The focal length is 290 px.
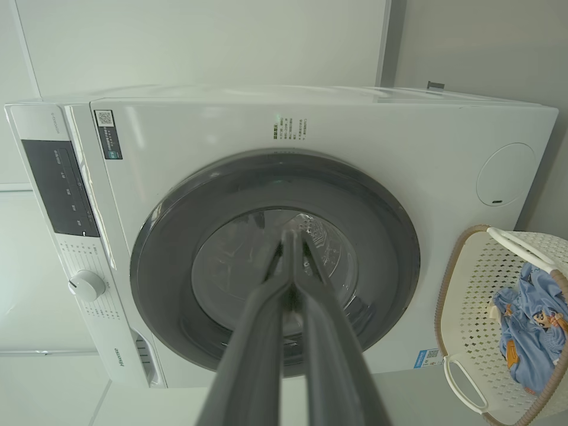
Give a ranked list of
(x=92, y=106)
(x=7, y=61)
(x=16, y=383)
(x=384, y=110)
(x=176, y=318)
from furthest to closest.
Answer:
(x=16, y=383) > (x=7, y=61) > (x=176, y=318) > (x=384, y=110) > (x=92, y=106)

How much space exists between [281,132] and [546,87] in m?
0.494

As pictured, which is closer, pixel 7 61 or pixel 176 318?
pixel 176 318

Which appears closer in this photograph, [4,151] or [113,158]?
[113,158]

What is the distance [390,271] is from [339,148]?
0.231 metres

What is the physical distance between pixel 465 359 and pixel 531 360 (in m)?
0.130

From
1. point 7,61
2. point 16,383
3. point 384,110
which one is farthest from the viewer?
point 16,383

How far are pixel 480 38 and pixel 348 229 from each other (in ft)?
1.903

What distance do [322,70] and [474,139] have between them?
703mm

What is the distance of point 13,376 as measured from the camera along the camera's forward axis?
1.143m

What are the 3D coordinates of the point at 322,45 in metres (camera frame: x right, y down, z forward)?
(0.126, -0.552, 1.000)

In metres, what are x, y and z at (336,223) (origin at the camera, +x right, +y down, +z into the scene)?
(0.085, 0.016, 0.480)

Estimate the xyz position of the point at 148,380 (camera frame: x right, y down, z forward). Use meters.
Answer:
(-0.280, 0.345, 0.575)

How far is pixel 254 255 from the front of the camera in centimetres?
52.6

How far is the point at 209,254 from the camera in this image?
0.485m

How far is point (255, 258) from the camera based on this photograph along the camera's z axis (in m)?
0.530

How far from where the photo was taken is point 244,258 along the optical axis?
20.65 inches

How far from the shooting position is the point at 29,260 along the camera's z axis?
3.709 feet

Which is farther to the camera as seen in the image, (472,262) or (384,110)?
(472,262)

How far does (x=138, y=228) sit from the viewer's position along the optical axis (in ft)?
1.448

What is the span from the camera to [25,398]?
3.466 ft

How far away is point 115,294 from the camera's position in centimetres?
47.5

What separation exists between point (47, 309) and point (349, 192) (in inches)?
56.98
